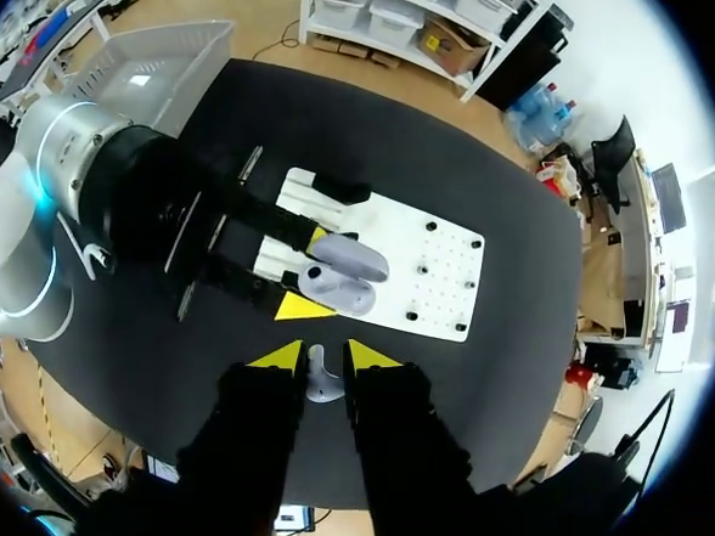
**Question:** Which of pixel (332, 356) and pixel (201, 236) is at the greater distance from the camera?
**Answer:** Pixel (332, 356).

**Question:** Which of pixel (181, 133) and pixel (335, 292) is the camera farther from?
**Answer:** Pixel (181, 133).

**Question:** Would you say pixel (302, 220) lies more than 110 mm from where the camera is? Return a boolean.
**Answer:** True

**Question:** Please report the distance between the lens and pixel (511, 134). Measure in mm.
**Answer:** 1422 mm.

